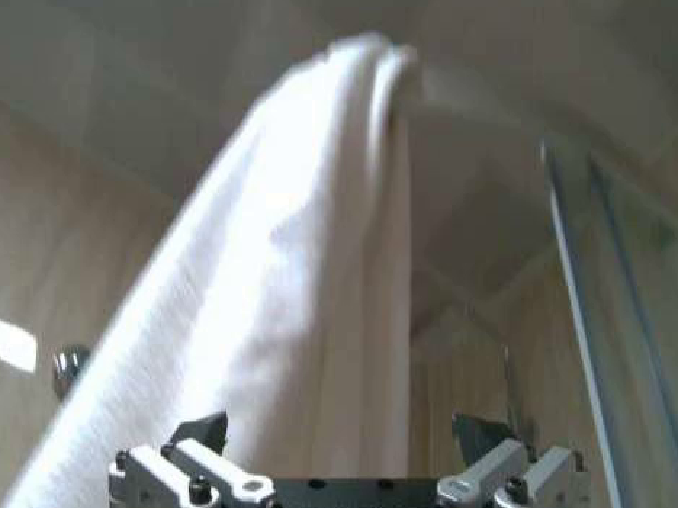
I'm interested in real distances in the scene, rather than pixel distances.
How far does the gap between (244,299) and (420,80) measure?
41.7cm

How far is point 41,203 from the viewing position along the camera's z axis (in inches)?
45.09

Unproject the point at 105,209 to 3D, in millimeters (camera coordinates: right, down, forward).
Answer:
(-626, -89, 1231)

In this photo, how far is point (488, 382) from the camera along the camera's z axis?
133.3 centimetres

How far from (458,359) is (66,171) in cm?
119.9

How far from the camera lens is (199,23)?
1045 mm

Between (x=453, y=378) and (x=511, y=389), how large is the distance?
256 millimetres

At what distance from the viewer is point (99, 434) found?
322mm

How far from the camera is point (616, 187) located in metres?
0.68

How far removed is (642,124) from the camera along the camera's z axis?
1.05 m

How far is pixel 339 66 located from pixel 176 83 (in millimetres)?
694

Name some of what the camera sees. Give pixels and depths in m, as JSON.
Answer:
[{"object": "towel", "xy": [269, 336], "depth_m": 0.332}]

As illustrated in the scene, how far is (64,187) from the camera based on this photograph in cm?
119.5

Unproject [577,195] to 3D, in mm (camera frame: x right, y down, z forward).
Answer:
(328, -61, 671)

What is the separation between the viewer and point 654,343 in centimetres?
52.3

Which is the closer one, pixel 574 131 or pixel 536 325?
pixel 574 131

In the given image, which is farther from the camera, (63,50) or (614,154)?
(63,50)
